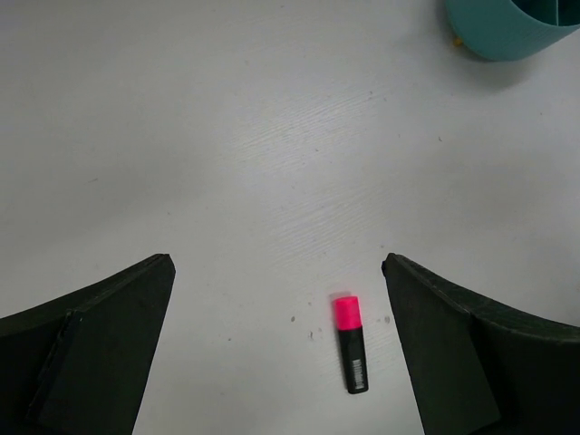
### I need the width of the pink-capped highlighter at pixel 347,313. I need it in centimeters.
Approximately 2.5 cm.

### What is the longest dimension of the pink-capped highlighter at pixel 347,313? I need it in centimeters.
Approximately 10.6 cm.

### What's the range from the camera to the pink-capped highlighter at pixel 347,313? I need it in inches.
Approximately 15.0 in.

